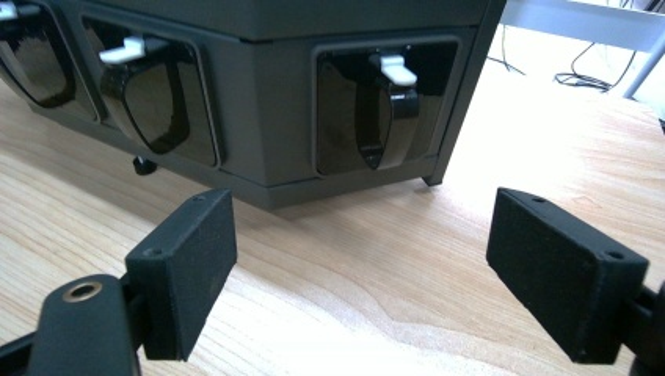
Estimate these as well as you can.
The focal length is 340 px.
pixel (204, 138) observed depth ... 8.2 in.
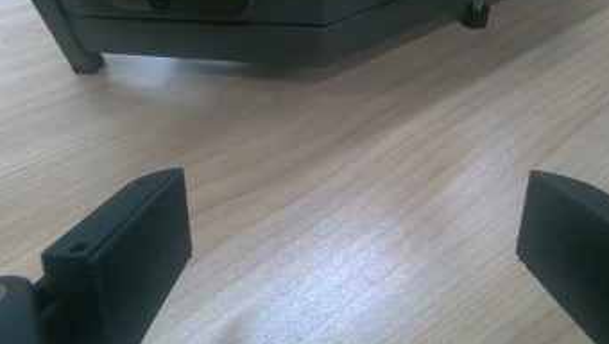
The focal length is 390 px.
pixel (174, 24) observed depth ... 4.9 in.
